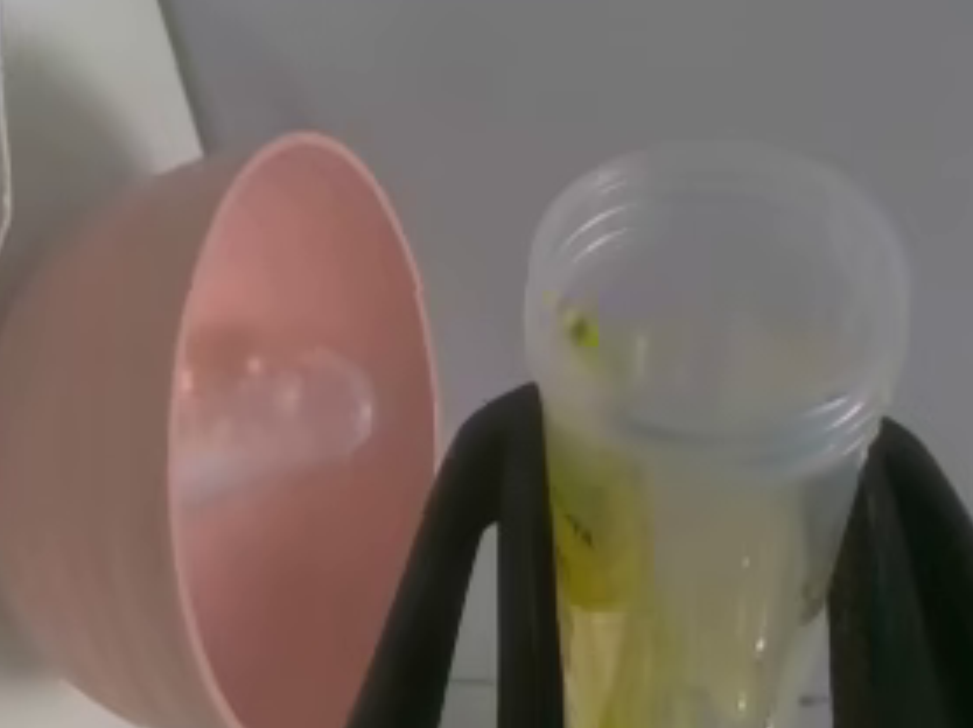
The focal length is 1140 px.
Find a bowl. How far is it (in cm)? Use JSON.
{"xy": [253, 670], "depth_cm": 29.0}
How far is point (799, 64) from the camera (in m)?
0.307
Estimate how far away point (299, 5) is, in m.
0.313
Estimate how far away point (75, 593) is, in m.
0.215
